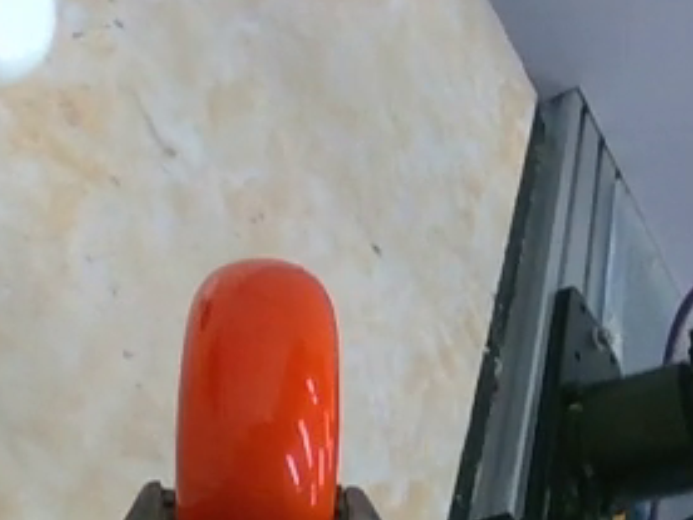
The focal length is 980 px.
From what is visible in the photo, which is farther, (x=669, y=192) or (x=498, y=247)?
(x=669, y=192)

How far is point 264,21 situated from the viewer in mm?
375

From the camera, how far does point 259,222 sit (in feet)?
1.08

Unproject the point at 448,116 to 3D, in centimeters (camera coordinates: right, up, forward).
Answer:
(4.9, 7.0, 50.8)

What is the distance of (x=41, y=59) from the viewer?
0.24 m

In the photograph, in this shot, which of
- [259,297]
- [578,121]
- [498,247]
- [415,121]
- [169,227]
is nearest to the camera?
[259,297]

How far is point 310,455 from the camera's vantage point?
11.5 centimetres

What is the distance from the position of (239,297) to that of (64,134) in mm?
157

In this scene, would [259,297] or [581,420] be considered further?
[581,420]

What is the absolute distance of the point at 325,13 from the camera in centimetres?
42.2

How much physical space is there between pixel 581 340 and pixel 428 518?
8.23 inches

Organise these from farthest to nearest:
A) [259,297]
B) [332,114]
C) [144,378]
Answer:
[332,114], [144,378], [259,297]

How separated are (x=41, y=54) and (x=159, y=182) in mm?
60

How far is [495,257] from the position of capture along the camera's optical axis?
19.89 inches

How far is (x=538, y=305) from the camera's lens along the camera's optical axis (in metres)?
0.54

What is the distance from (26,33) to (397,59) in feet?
0.86

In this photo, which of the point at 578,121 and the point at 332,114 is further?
the point at 578,121

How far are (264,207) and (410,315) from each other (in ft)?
0.32

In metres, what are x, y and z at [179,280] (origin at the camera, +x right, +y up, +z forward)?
(-0.048, -0.006, 0.282)

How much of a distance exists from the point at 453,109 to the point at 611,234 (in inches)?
8.72

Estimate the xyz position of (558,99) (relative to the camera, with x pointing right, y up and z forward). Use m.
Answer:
(0.148, 0.111, 0.731)

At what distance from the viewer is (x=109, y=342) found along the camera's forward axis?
0.25m

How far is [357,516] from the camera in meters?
0.12
